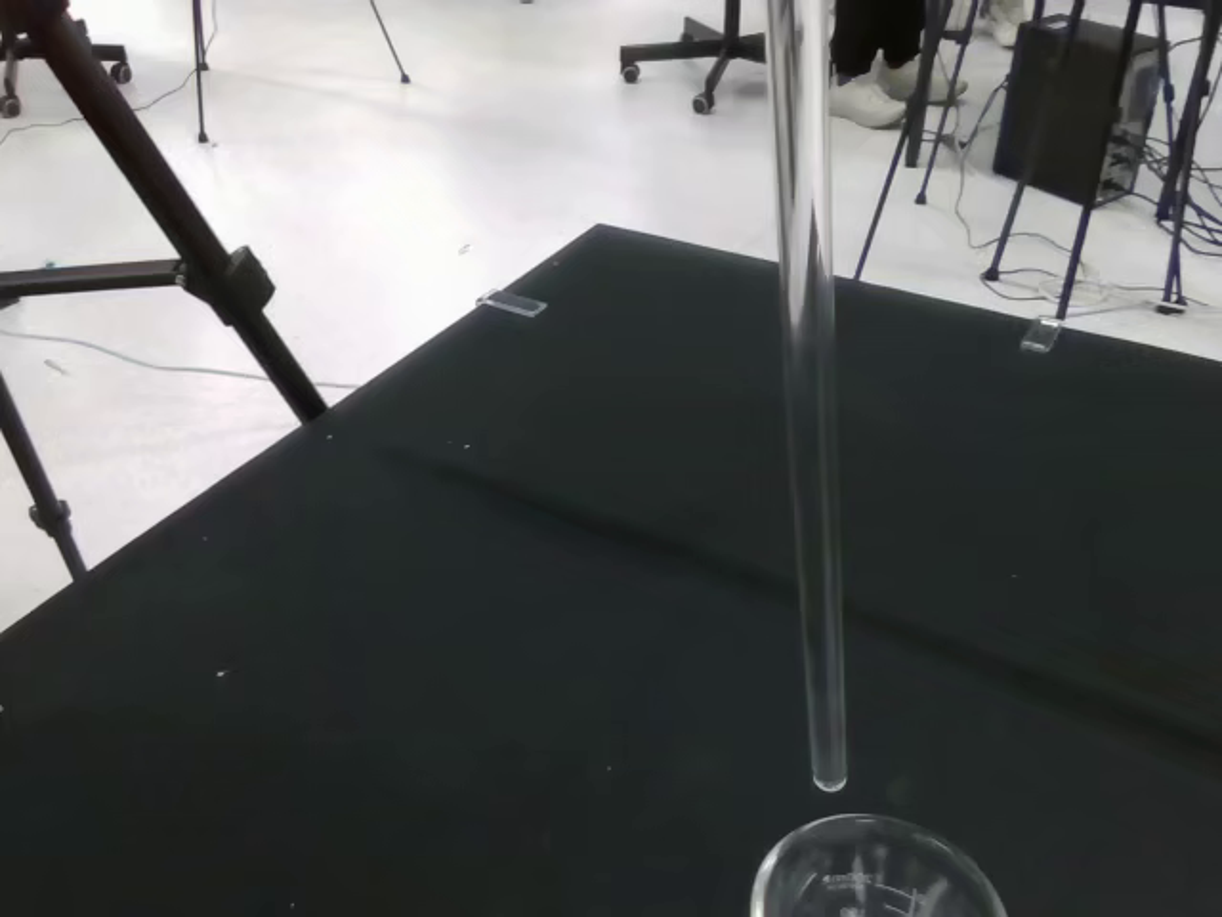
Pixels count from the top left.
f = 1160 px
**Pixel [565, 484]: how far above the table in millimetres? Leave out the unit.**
0

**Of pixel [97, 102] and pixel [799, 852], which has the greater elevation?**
pixel [97, 102]

